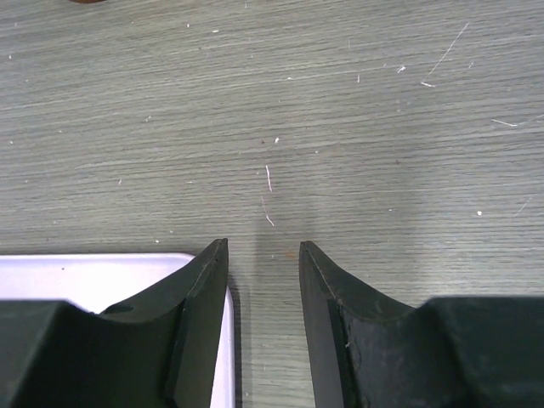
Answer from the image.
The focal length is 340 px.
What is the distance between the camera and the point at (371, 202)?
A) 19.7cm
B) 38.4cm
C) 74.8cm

A) 19.7cm

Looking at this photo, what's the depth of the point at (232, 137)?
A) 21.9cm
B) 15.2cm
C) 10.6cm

A) 21.9cm

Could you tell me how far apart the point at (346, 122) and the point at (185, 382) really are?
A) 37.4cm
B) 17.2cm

B) 17.2cm

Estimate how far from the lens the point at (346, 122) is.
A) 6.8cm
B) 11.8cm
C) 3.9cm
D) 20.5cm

D) 20.5cm

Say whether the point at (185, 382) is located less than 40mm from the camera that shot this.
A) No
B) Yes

A) No

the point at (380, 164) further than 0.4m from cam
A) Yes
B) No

B) No

